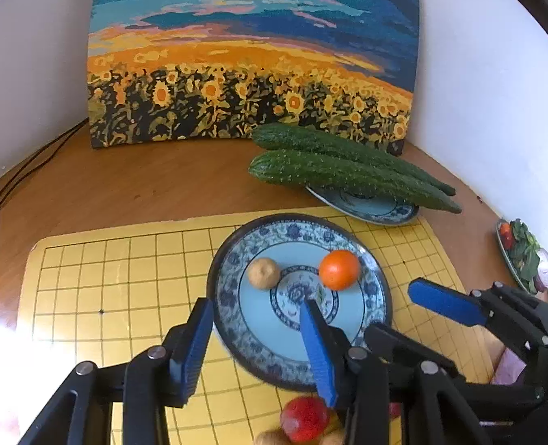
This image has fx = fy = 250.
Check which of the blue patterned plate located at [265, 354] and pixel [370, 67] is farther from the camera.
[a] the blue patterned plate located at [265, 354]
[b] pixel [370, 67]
[b] pixel [370, 67]
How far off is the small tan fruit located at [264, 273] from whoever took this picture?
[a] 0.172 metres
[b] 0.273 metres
[a] 0.172 metres
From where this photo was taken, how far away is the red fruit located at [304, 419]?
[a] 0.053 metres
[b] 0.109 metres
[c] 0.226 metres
[b] 0.109 metres
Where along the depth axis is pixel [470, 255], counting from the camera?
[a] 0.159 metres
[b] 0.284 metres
[b] 0.284 metres
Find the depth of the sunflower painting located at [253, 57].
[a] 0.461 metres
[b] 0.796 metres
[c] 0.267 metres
[c] 0.267 metres
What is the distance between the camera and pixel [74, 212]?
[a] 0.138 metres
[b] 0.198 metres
[b] 0.198 metres
